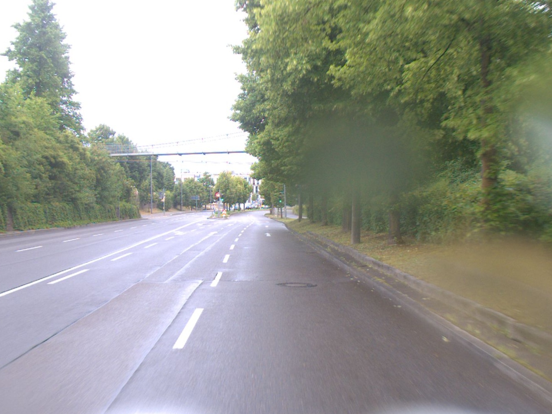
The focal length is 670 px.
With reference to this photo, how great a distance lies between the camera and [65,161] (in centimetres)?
4256

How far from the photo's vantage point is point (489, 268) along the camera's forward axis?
451 inches

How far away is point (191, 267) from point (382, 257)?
16.1ft

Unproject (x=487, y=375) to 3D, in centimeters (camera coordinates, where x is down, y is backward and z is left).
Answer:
(155, -635, -203)

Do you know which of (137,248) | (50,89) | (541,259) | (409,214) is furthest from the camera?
(50,89)

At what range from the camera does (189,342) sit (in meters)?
7.76

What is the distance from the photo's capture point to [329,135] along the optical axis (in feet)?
94.9

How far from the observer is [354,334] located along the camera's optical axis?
326 inches

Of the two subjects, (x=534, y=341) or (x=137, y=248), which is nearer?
(x=534, y=341)

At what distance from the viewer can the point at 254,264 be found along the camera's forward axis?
60.4 ft

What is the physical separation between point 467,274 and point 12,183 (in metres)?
27.7

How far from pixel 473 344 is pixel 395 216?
1235cm

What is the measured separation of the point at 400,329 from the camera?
8.69 metres

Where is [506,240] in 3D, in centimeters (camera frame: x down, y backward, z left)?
(54, -1117, -388)

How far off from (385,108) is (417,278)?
6676mm

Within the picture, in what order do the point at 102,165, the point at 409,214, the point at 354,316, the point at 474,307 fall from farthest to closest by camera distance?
the point at 102,165, the point at 409,214, the point at 354,316, the point at 474,307

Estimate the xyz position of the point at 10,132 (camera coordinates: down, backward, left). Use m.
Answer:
(-4.42, -42.00, 16.62)

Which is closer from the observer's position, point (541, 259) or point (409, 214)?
point (541, 259)

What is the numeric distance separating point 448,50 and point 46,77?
57870 millimetres

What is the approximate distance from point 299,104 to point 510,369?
40.6ft

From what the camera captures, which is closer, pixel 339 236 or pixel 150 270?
pixel 150 270

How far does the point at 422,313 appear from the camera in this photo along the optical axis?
9.58m

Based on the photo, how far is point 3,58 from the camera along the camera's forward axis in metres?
63.9
